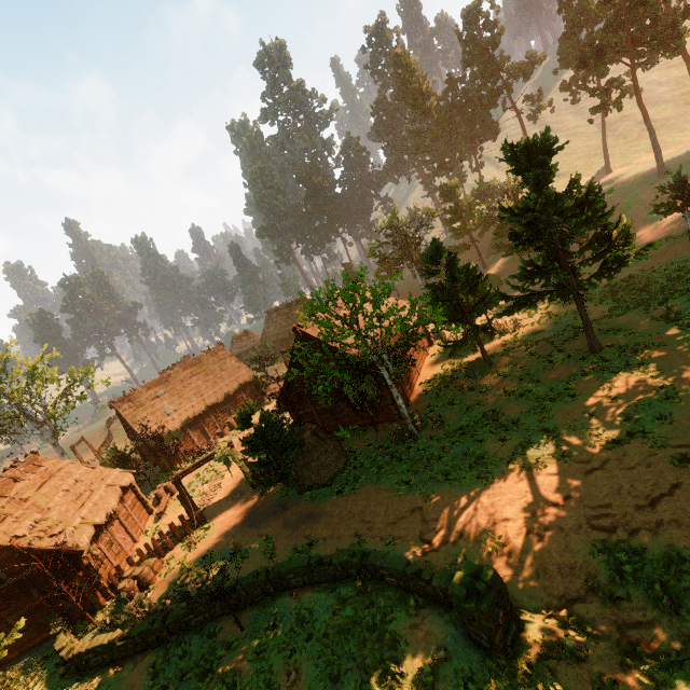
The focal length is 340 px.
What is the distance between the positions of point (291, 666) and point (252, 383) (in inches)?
1178

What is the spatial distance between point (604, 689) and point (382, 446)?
13355 millimetres

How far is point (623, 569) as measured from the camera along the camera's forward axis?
31.0ft

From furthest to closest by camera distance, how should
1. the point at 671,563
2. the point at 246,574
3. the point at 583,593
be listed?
1. the point at 246,574
2. the point at 583,593
3. the point at 671,563

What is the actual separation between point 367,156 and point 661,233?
60513 mm

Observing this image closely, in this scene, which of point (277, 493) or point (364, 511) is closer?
point (364, 511)

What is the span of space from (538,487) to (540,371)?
8213 mm

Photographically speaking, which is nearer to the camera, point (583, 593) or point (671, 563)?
point (671, 563)

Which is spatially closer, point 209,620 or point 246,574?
point 209,620

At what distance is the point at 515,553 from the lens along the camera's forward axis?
37.8ft

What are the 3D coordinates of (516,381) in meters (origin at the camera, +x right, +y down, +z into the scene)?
(9.85, 2.07, 19.77)

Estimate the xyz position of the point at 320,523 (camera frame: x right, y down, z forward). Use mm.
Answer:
(-1199, 8816, 17047)

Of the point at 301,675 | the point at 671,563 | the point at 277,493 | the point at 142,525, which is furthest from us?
the point at 142,525

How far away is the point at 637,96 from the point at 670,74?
40.3 meters

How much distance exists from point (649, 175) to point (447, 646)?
172ft

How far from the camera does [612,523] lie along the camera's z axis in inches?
425

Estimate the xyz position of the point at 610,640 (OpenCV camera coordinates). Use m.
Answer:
(6.60, 7.35, 8.57)

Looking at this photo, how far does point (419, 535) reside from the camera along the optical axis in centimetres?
1419

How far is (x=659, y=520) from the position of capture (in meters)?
10.2

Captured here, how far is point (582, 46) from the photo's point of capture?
1736 inches

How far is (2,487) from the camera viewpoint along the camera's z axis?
19.6m

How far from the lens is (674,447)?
1188cm

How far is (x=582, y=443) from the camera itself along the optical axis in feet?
46.0
